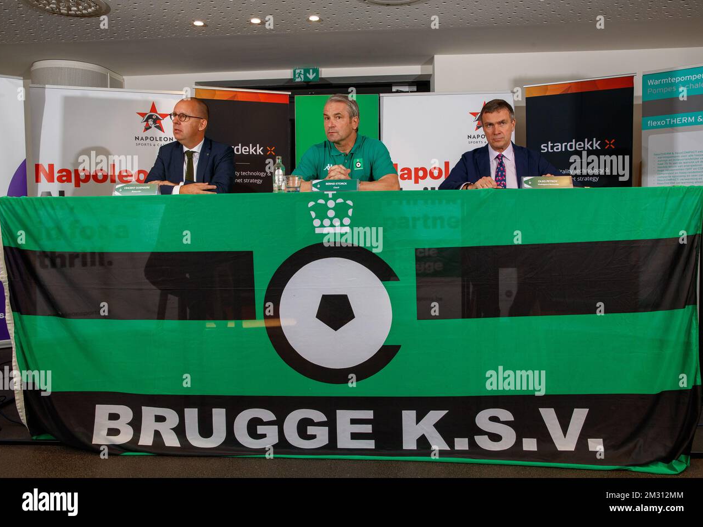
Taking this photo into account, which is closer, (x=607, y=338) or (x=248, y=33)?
(x=607, y=338)

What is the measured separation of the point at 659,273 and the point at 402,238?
0.96 metres

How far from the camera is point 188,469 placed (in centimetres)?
184

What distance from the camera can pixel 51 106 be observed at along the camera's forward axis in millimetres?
4120

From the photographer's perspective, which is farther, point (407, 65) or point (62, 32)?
point (407, 65)

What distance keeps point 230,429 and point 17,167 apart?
116 inches

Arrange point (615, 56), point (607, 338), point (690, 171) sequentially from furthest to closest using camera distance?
point (615, 56)
point (690, 171)
point (607, 338)

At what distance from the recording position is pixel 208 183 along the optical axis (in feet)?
10.3

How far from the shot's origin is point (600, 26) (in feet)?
14.5

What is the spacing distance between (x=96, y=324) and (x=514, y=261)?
166 cm

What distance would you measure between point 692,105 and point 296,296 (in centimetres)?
396

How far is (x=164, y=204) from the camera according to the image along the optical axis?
195 cm

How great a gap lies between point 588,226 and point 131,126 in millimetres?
3883

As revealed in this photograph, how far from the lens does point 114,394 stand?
1974 millimetres

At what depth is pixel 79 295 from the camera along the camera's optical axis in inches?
78.4

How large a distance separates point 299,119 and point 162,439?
12.3 ft

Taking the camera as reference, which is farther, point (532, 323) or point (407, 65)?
point (407, 65)

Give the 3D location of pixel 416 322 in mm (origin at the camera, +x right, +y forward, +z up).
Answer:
(247, 1896, -227)

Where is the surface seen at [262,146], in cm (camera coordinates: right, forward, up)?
(-84, 465, 110)

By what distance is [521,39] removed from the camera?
196 inches

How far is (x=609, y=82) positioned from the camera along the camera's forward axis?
4.37 m

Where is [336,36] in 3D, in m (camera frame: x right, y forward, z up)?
(-0.15, 4.78, 2.19)

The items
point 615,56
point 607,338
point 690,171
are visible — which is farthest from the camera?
point 615,56
